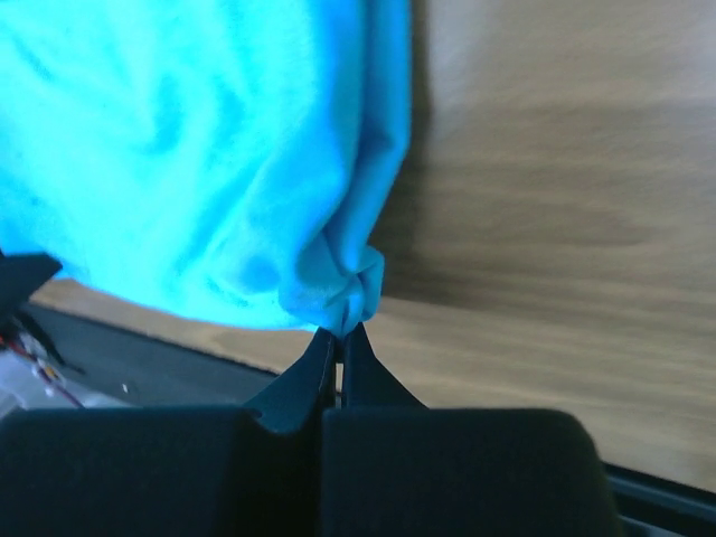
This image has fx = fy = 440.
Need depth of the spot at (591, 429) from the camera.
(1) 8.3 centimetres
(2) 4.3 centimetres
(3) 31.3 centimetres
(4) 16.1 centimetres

4

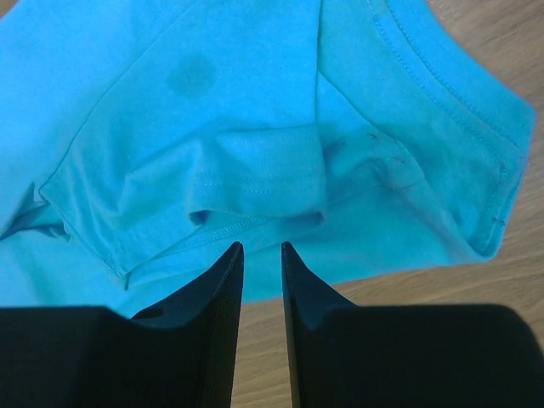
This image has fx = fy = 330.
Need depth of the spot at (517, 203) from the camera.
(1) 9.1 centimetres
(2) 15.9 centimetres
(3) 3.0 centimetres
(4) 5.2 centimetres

2

